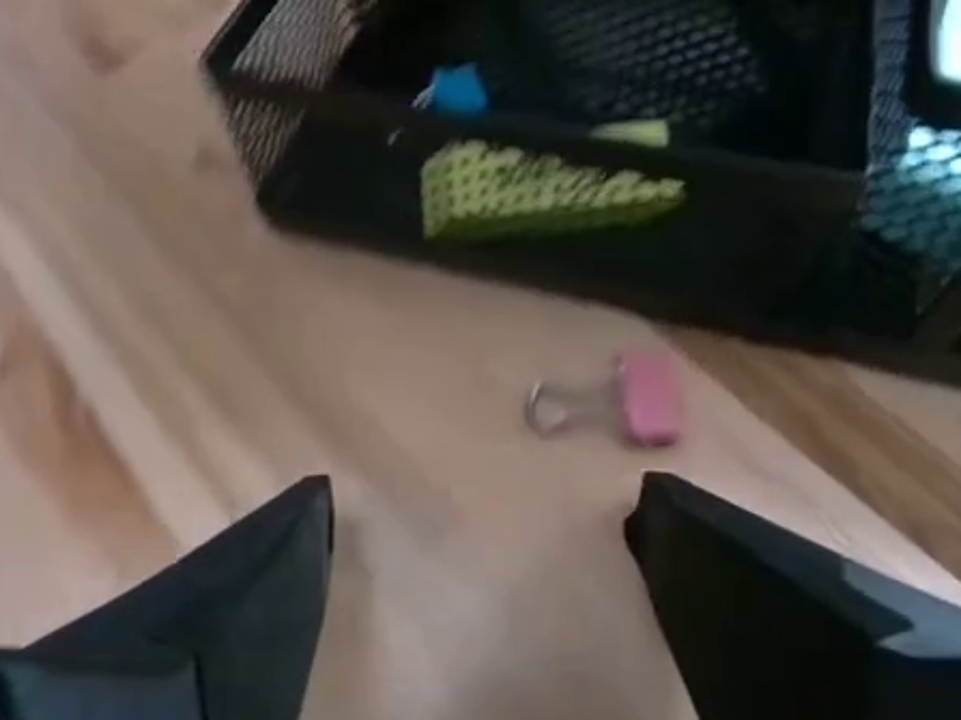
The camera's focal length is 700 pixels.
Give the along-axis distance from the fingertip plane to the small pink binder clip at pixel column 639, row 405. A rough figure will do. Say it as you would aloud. two centimetres
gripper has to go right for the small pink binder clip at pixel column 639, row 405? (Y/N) Y
